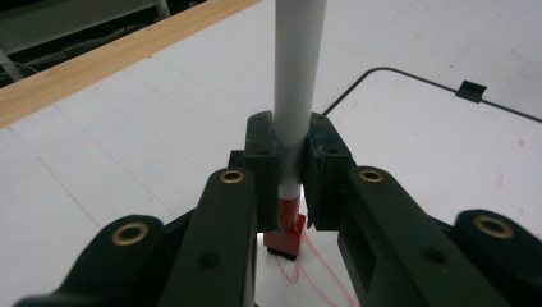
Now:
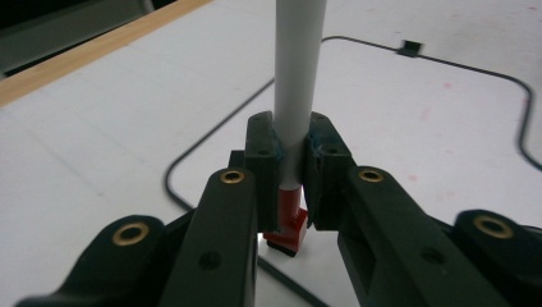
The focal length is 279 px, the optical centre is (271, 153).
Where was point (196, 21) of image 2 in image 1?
[226, 32]
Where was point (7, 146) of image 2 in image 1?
[15, 176]
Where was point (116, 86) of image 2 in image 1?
[140, 107]
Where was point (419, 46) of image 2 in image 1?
[484, 90]
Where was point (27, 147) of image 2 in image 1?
[39, 180]
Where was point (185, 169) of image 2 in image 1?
hidden
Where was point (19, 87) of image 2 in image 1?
[30, 95]
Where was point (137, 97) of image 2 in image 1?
[164, 125]
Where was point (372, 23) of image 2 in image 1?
[422, 53]
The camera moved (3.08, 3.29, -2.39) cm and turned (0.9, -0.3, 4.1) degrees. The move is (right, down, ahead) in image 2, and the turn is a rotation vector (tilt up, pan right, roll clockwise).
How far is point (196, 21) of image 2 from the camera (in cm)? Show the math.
Match in image 1: (226, 32)
Lens distortion: small
With the camera's turn undone = (226, 32) rotated by (-0.9, 0.3, -4.1) degrees = (219, 41)
Parallax in x = 219 - 196 = 23 px
Pixels from centre = 219 - 271 = -52 px
Depth = (focal length × move right - pixels from centre × move ahead) / parallax = (279 × 3.08 - (-52) × (-2.39)) / 23 = (859.32 - 124.28) / 23 = 735.04 / 23 = 32.0 cm
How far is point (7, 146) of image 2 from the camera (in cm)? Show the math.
Match in image 1: (15, 176)
Lens distortion: small
With the camera's turn undone = (15, 176) rotated by (-0.9, 0.3, -4.1) degrees = (20, 198)
Parallax in y = 198 - 146 = 52 px
Pixels from centre = 198 - 153 = 45 px
Depth = (focal length × move down - pixels from centre × move ahead) / parallax = (279 × 3.29 - 45 × (-2.39)) / 52 = (917.91 - (-107.55)) / 52 = 1025.46 / 52 = 19.7 cm
